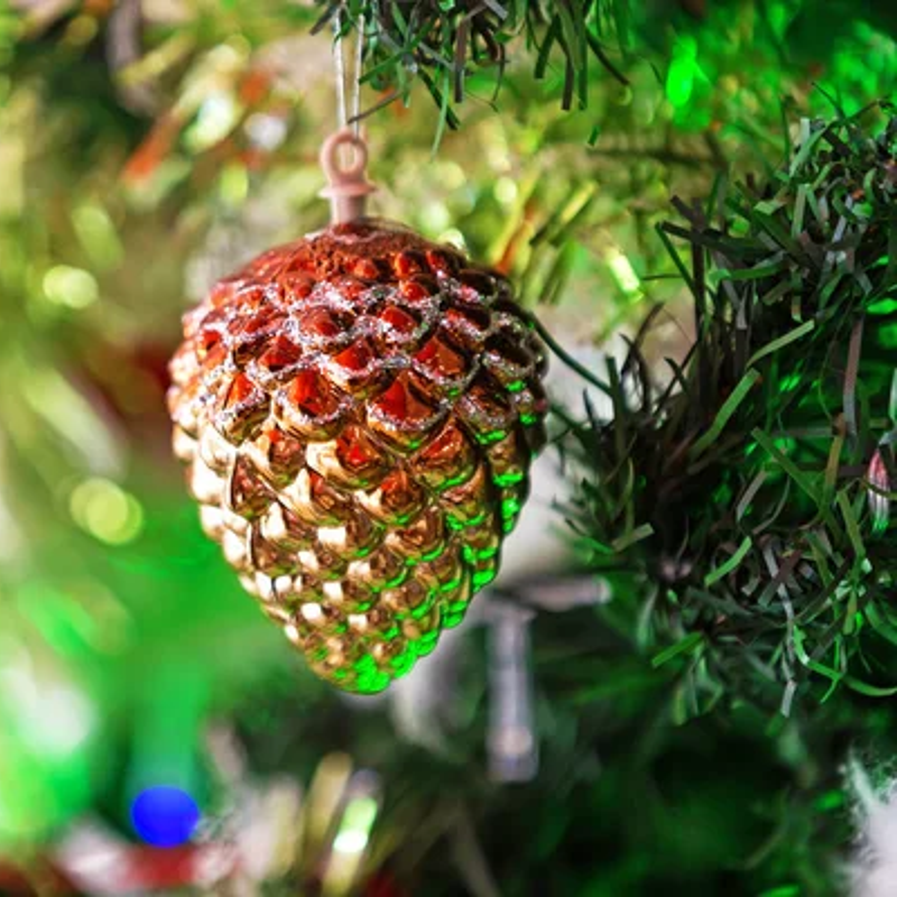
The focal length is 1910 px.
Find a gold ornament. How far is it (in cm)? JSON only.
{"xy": [357, 433], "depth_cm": 25.9}
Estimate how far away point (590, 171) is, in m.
0.31
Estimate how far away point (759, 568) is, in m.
0.26
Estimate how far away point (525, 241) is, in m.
0.32
